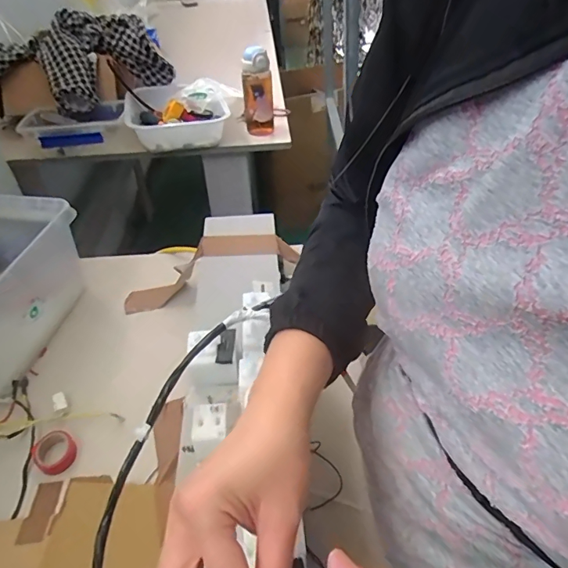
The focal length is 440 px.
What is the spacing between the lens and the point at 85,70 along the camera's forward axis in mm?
1168

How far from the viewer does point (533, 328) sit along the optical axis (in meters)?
0.192

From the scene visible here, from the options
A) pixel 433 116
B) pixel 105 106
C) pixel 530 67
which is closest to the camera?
pixel 530 67

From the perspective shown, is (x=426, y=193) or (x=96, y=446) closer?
(x=426, y=193)

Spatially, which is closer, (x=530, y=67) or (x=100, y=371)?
(x=530, y=67)

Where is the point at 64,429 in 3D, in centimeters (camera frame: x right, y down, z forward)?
(-25.6, 17.0, 51.8)

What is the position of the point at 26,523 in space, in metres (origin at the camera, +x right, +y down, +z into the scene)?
(-0.260, 0.241, 0.447)

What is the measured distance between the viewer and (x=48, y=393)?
1.845 ft

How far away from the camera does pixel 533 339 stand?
193 mm

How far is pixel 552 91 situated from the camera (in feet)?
0.602

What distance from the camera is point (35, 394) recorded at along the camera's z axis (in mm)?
562

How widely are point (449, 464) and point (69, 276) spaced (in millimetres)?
599

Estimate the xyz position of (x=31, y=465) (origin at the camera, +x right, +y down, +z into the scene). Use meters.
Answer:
(-0.285, 0.205, 0.500)

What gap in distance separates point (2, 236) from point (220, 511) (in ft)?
2.442

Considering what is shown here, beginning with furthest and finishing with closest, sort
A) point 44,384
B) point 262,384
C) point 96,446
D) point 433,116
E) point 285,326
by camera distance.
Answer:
point 44,384 → point 96,446 → point 285,326 → point 262,384 → point 433,116

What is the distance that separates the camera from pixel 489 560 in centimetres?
27.7

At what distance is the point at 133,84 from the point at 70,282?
810 mm

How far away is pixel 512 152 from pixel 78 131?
1136mm

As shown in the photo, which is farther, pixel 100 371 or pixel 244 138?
pixel 244 138

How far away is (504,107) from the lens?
203 millimetres

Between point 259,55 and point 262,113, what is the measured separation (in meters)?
0.133

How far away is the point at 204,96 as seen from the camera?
1.217 meters

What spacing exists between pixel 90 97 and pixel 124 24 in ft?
0.764
